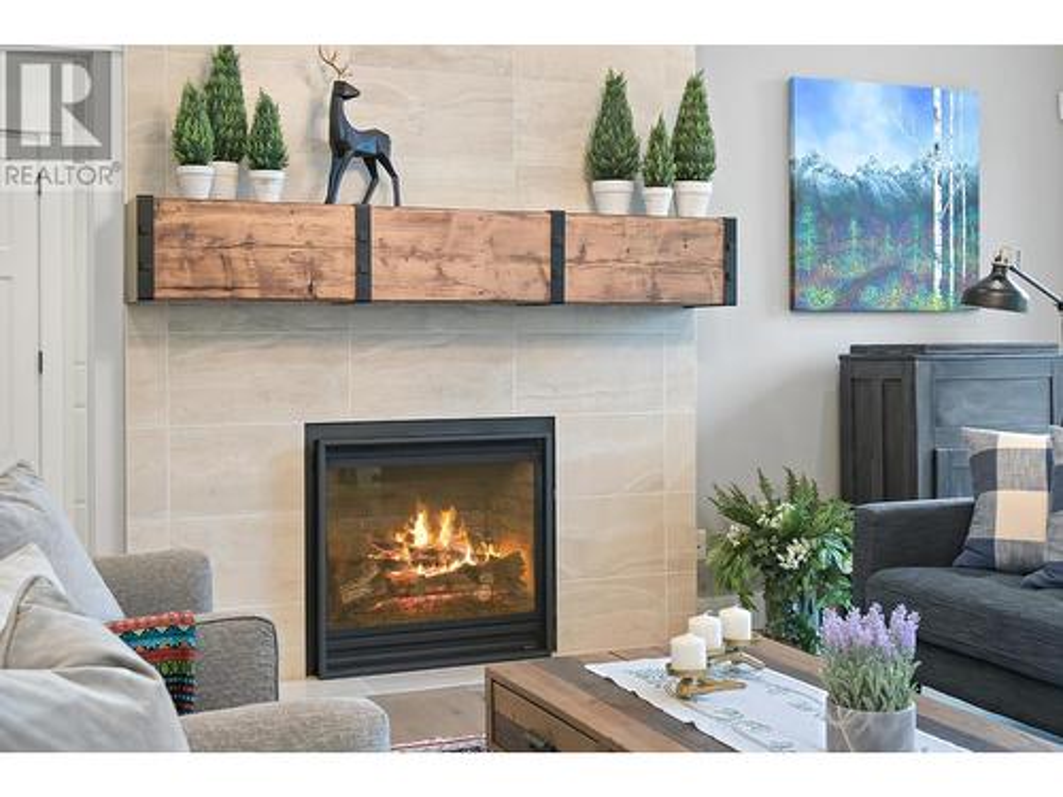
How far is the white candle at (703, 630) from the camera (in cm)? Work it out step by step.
Opposite edges: (708, 613), (708, 652)
Physical span ≈ 8.3 cm
Apparent span = 652 − 613 = 39 px
Focal length ≈ 1320 px
Distance from the camera = focal length × physical span ÷ apparent span = 1320 × 8.3 ÷ 39 = 280.9 cm
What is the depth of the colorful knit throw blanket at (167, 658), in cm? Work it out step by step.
Opposite edges: (116, 620), (192, 711)
Physical span ≈ 21.2 cm
Apparent span = √((192 − 116)² + (711 − 620)²) = 119 px
Distance from the camera = focal length × physical span ÷ apparent span = 1320 × 21.2 ÷ 119 = 235.2 cm
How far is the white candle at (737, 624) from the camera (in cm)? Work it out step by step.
Opposite edges: (737, 606), (737, 642)
Physical span ≈ 8.1 cm
Apparent span = 642 − 606 = 36 px
Distance from the camera = focal length × physical span ÷ apparent span = 1320 × 8.1 ÷ 36 = 297.0 cm
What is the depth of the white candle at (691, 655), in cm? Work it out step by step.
Opposite edges: (688, 633), (688, 672)
Physical span ≈ 8.0 cm
Apparent span = 672 − 633 = 39 px
Distance from the camera = focal length × physical span ÷ apparent span = 1320 × 8.0 ÷ 39 = 270.8 cm
